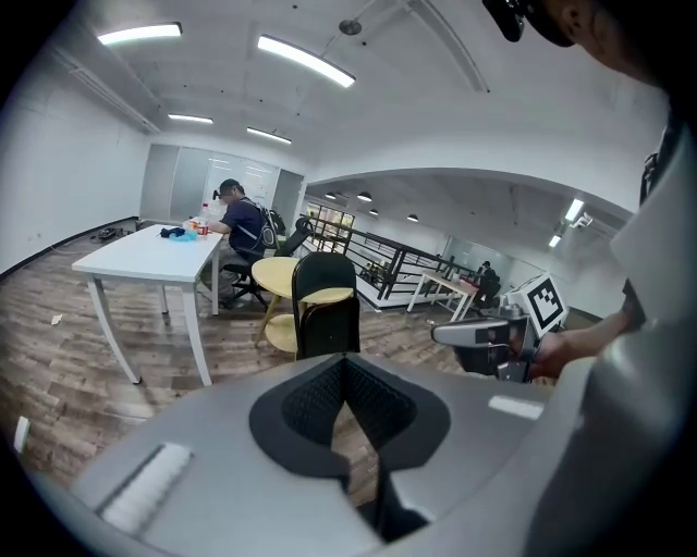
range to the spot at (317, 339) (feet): 2.5
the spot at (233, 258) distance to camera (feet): 4.3
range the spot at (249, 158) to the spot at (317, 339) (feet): 18.4
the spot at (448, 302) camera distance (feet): 10.7
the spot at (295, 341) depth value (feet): 3.3
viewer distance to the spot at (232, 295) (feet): 4.9
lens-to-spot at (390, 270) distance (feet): 7.9
